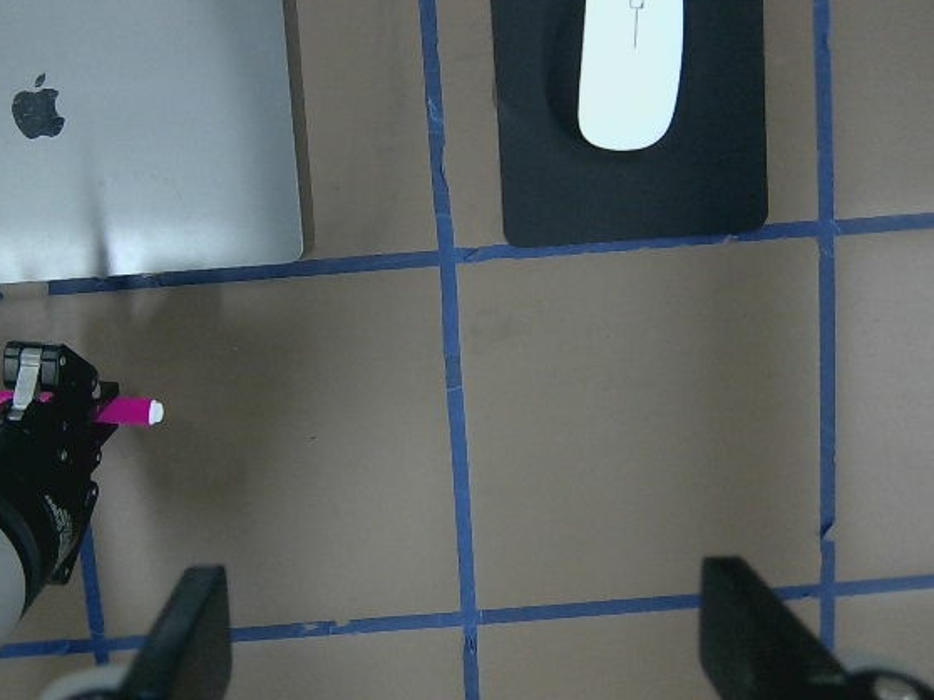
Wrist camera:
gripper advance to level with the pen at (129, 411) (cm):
27
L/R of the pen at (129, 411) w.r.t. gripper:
left
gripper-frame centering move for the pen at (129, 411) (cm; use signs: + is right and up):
-17, -3
